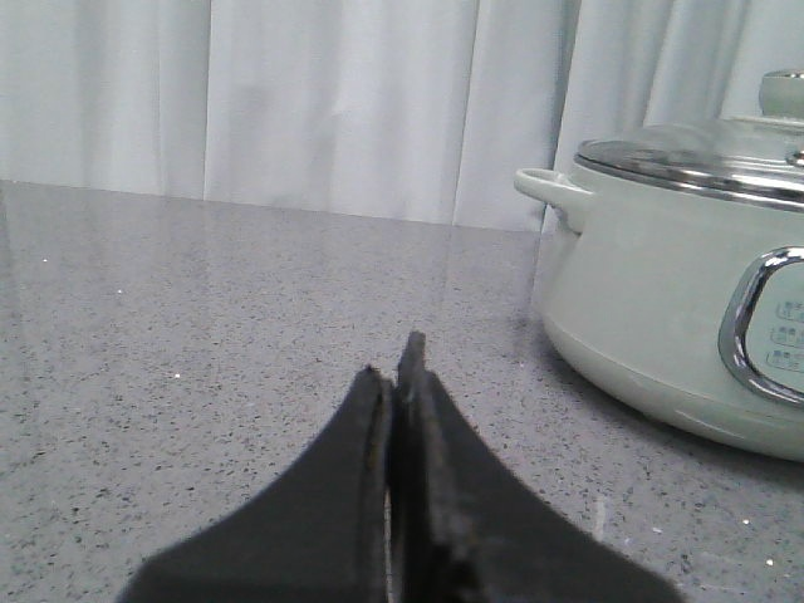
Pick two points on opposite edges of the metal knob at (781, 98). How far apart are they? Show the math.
Real size ~ 2.6 cm
Opposite edges: (781, 70), (781, 117)
Size in the image = 117 - 70 = 47 px
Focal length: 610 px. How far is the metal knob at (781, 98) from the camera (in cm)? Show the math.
Depth = focal length * real size / size in the image = 610 * 2.6 / 47 = 33.7 cm
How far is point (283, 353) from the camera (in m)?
0.384
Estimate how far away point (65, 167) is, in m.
0.769
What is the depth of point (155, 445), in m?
0.283
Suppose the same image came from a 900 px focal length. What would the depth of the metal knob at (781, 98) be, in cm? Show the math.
Depth = focal length * real size / size in the image = 900 * 2.6 / 47 = 49.8 cm
